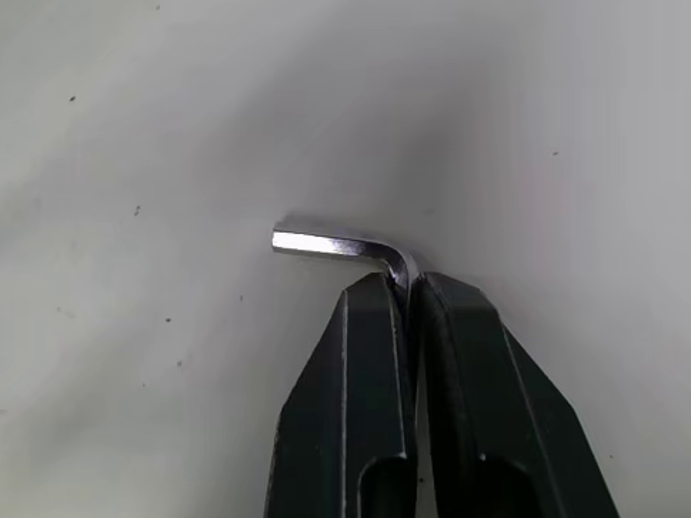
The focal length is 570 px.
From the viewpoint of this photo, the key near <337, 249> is 0.106 m away.
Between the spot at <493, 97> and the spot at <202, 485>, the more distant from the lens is the spot at <493, 97>.
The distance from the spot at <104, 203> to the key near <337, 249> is 0.047 m.
